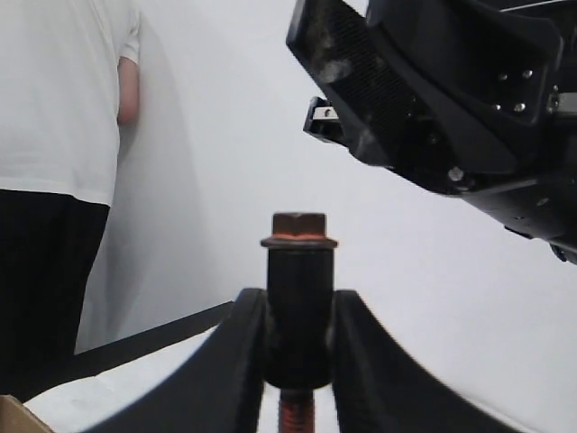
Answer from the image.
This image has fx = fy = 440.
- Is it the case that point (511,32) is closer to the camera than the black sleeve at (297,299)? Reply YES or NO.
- NO
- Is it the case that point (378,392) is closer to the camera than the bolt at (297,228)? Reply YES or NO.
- YES
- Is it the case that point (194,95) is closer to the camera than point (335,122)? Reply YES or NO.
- NO
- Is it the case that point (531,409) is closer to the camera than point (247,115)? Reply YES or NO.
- YES
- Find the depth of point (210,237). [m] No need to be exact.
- Roughly 0.91 metres from the viewpoint.
